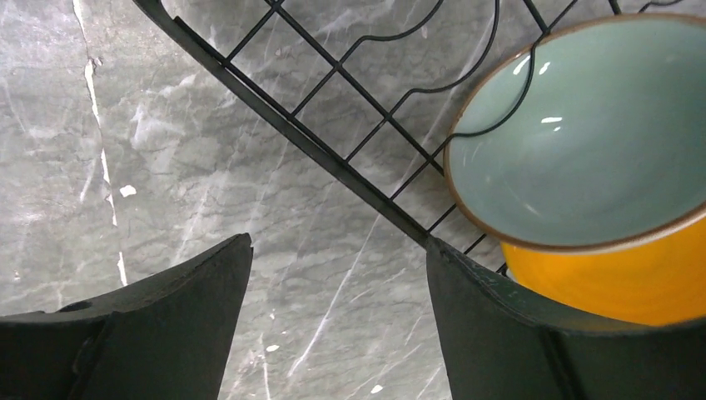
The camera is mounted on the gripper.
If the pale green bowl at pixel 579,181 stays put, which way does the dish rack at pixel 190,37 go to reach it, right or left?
Right
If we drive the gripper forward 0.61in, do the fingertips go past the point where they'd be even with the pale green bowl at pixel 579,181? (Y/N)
N
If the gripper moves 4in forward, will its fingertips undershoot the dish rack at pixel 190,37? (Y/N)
N
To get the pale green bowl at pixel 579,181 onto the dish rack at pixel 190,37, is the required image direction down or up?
Up
